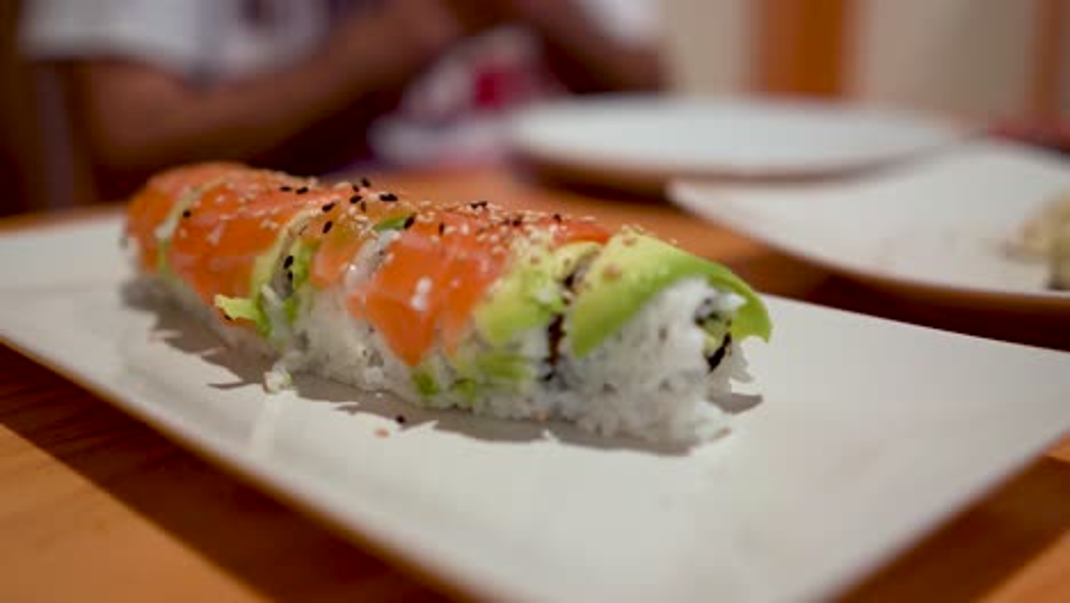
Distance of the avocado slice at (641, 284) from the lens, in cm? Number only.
35

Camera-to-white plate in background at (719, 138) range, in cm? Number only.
80

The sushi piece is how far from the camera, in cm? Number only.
37

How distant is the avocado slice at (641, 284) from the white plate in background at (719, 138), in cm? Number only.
46

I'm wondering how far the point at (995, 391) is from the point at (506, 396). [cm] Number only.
11

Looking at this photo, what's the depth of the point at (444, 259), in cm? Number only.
38

